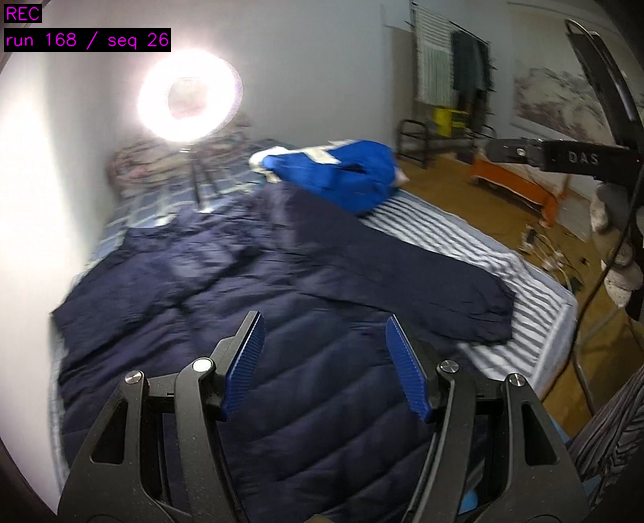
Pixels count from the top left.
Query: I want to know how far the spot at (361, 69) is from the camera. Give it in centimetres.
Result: Approx. 155.1 cm.
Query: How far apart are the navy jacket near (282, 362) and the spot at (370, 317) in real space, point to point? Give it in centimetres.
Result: Approx. 12.1 cm.
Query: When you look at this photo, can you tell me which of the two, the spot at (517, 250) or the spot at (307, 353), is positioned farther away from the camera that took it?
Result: The spot at (517, 250).
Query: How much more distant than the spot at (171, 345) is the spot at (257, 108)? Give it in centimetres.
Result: Approx. 110.2 cm.
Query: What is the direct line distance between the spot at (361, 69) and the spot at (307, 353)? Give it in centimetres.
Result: Approx. 209.3 cm.
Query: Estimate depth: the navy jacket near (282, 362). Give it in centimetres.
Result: Approx. 26.7 cm.
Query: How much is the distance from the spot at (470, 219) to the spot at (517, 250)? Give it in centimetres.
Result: Approx. 32.9 cm.
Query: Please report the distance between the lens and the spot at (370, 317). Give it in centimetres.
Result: Approx. 29.9 cm.
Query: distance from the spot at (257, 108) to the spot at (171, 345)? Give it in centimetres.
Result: Approx. 158.0 cm.
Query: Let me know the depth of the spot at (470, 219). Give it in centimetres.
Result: Approx. 116.5 cm.
